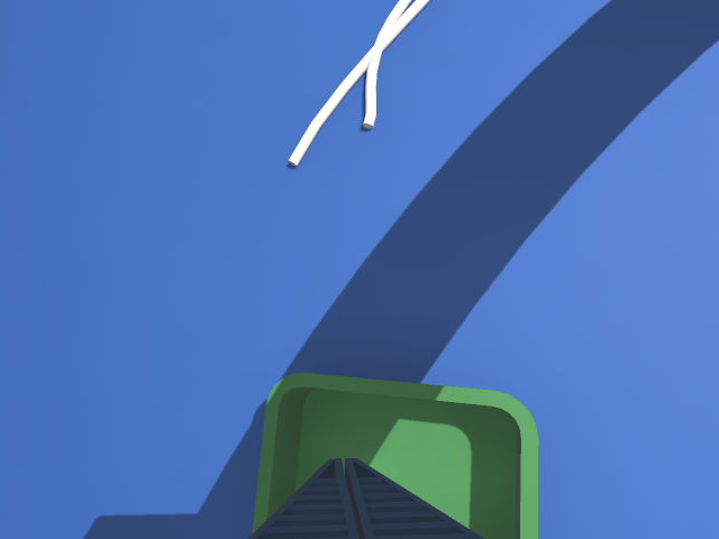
Does the spot at pixel (582, 271) appear deeper in the image than the spot at pixel (279, 35)?
[1] No [2] Yes
Answer: 1
Along the viewing direction, how far away is the tray located at (407, 446)?
[1] 16 in [2] 10 in
Answer: 2
depth of the spot at pixel (413, 276)
[1] 11 in [2] 8 in [3] 4 in [4] 5 in
Answer: 1
How far is the spot at pixel (481, 311) from where the picture was taken?
[1] 11 in [2] 6 in
Answer: 1
Give me the direct distance from the tray located at (407, 446) to the spot at pixel (279, 35).
[1] 5 in [2] 11 in [3] 21 in [4] 3 in
Answer: 2
